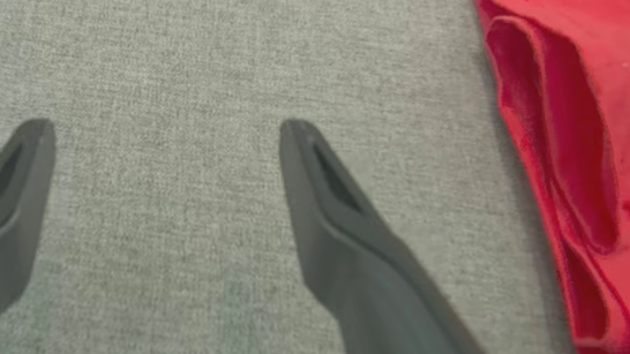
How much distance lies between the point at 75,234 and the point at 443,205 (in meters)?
0.096

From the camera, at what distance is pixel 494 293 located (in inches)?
6.29

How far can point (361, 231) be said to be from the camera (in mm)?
88

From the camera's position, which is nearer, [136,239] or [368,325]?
[368,325]

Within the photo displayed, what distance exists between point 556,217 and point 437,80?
50 mm

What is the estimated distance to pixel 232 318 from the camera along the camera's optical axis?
0.135 m

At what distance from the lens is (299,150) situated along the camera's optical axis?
0.102 meters

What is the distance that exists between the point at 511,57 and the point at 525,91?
0.013 meters

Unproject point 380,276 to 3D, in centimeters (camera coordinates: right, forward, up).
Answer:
(0.8, 8.3, -1.3)

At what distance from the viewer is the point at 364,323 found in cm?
8.3

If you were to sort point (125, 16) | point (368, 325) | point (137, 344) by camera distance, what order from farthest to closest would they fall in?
point (125, 16)
point (137, 344)
point (368, 325)

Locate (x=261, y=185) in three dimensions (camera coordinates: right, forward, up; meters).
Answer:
(-0.014, 0.152, -0.002)

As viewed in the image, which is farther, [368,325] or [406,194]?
[406,194]

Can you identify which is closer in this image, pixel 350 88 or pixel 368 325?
pixel 368 325

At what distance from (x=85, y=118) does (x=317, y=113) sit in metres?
0.066

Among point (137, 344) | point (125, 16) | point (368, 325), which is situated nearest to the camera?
point (368, 325)

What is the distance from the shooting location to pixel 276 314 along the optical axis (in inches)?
5.48

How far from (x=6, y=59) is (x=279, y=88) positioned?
8.0cm

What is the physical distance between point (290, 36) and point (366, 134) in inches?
1.54

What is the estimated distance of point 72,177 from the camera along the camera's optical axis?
0.445ft

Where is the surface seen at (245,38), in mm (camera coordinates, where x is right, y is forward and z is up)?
(-20, 173, 43)

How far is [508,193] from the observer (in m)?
0.175

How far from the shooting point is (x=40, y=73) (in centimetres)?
14.5
